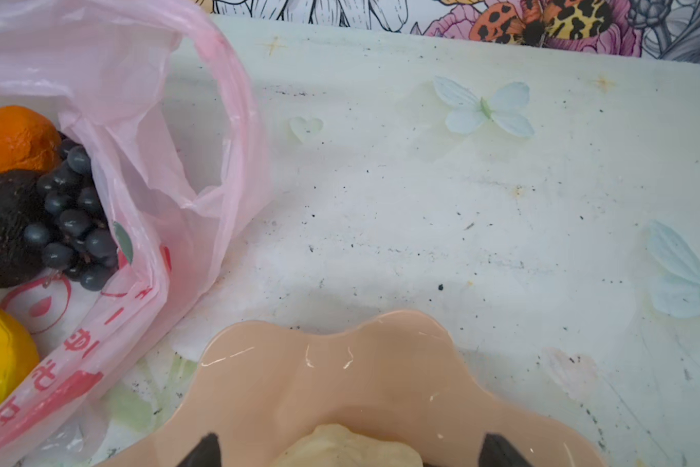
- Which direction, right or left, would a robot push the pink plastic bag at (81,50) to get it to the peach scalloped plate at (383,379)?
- Right.
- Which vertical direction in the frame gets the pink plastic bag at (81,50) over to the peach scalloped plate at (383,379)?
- Down.
